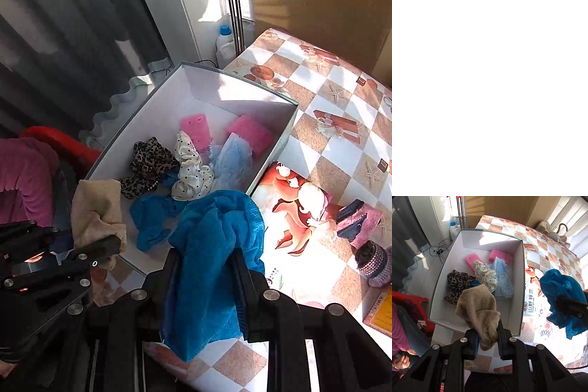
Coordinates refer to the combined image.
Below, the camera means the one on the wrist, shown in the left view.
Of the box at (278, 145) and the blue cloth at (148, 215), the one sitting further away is the blue cloth.
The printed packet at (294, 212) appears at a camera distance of 237 millimetres.
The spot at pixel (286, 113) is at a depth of 269 millimetres.
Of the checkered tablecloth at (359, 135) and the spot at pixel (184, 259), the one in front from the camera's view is the spot at pixel (184, 259).
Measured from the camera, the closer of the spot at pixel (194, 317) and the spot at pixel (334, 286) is the spot at pixel (194, 317).
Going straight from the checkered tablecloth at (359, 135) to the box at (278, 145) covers 206 millimetres.
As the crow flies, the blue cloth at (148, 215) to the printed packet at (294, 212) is 202 millimetres.
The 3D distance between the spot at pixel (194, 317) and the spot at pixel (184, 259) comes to 30 millimetres.
